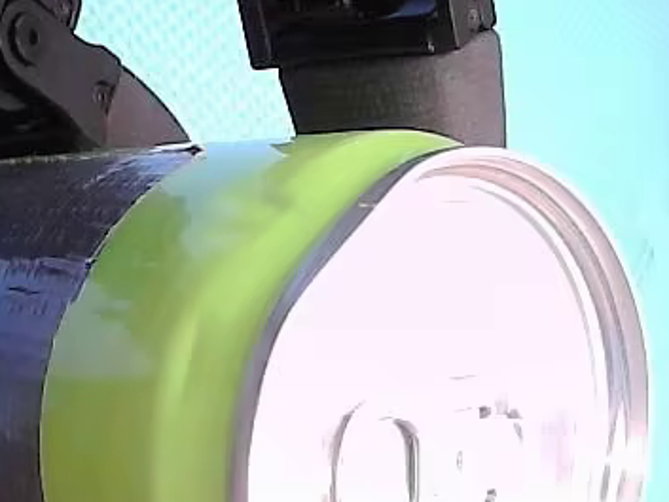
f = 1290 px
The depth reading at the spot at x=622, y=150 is 46.0 cm.
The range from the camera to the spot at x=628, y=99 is 47.2 cm.
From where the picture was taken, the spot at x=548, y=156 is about 41.8 cm away.
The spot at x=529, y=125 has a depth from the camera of 41.4 cm.
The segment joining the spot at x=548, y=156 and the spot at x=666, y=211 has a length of 8.4 cm.
